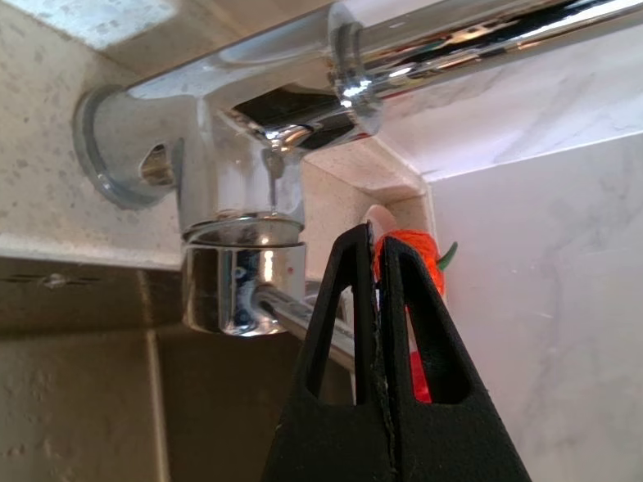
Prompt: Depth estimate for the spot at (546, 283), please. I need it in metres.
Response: The spot at (546, 283) sits about 0.513 metres away.

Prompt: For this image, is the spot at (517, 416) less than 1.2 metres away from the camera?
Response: Yes.

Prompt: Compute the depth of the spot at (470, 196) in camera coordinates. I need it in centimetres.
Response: Approximately 56.4 centimetres.

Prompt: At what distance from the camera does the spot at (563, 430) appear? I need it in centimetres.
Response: Somewhere near 48.4 centimetres.

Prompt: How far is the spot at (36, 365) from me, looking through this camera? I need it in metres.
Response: Maybe 0.413 metres.

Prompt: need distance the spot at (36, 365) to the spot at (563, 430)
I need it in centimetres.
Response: Estimated: 46.2 centimetres.

